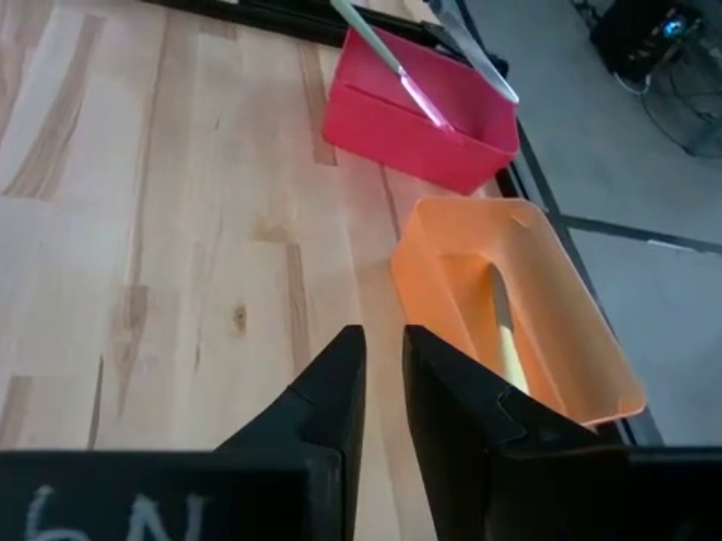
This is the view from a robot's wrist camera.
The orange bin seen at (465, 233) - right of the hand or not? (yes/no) Yes.
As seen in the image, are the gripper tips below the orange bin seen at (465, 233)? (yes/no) Yes.
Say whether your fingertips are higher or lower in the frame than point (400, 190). Lower.
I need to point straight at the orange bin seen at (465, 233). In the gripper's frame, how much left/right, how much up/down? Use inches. Right: 3.6 in and down: 2.6 in.
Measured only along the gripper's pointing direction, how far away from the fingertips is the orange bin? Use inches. 12.4 in.
